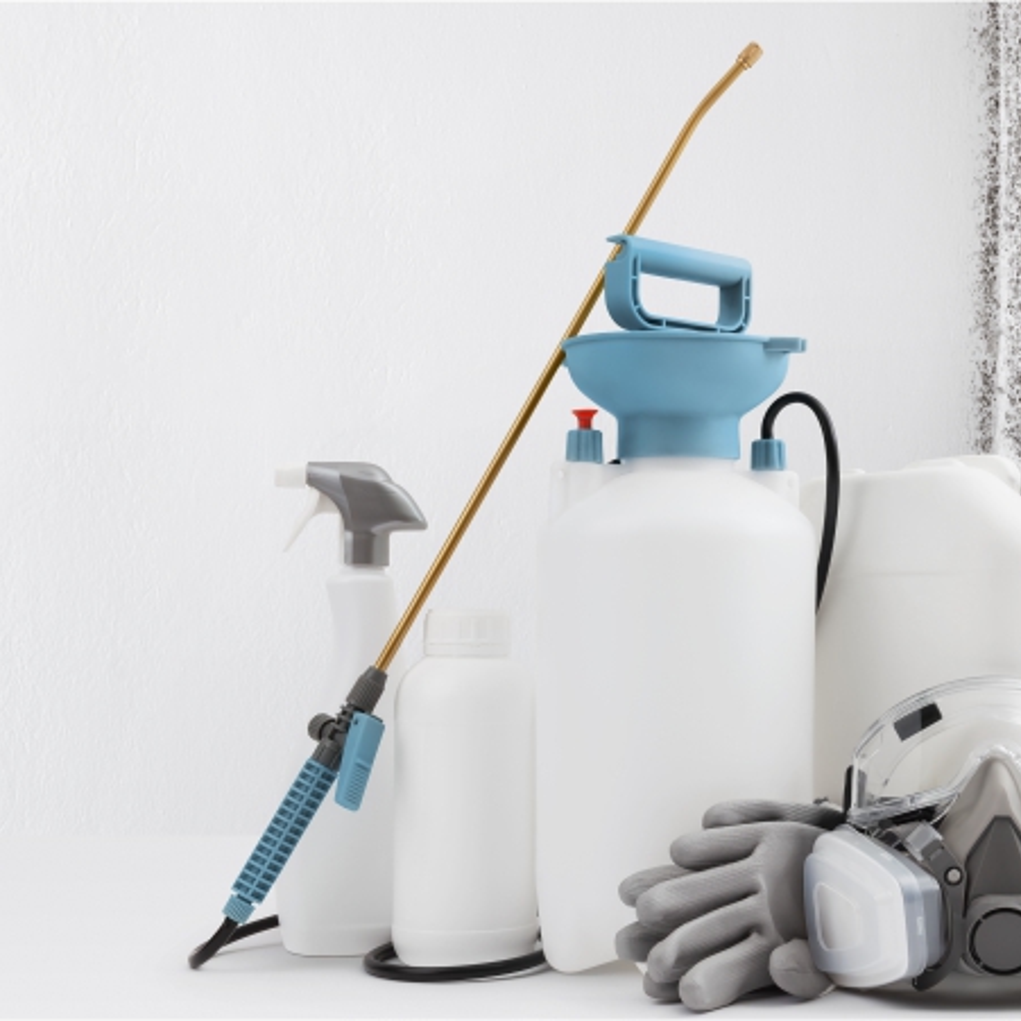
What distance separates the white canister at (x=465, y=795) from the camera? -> Its depth is about 1.25 m.
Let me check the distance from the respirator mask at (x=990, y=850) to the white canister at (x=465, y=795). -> Best guess: 0.32 m.
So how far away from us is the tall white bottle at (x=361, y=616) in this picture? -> I'd say 1.31 m.
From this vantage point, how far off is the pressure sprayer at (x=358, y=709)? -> The camera is 1.26 m from the pressure sprayer at (x=358, y=709).
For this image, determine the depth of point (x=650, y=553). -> Somewhere near 1.22 m.
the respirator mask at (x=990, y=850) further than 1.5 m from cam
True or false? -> False
